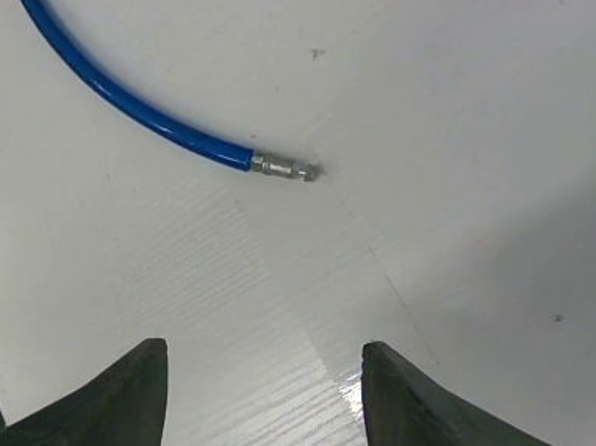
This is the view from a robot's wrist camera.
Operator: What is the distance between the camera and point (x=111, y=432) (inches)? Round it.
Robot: 4 in.
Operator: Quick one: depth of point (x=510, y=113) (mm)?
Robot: 289 mm.
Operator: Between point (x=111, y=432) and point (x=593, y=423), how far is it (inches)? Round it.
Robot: 9 in.
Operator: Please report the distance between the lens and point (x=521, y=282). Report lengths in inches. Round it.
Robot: 11 in.
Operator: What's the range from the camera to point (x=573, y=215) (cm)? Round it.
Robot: 28 cm.
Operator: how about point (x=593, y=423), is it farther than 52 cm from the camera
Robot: No.
